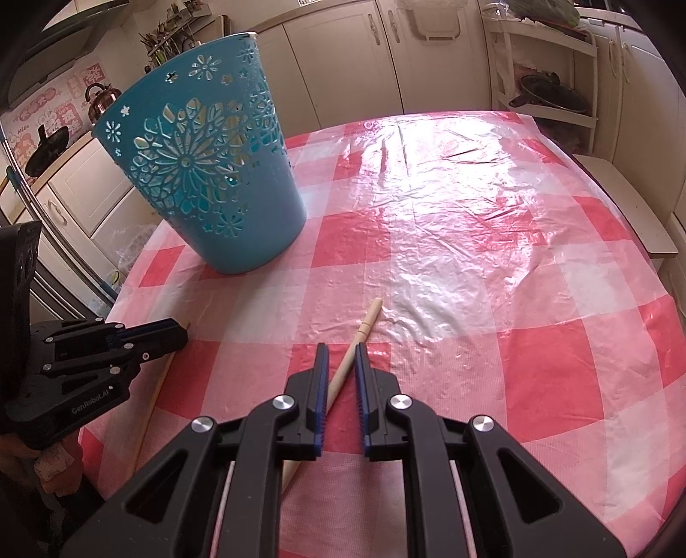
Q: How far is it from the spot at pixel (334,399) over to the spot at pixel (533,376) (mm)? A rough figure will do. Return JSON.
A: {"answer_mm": 96}
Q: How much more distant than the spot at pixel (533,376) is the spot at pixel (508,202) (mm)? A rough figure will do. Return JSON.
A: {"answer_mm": 71}
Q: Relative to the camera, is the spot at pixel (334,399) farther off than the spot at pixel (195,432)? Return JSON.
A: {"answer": true}
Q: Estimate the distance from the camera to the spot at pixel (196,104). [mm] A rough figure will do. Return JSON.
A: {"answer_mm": 95}
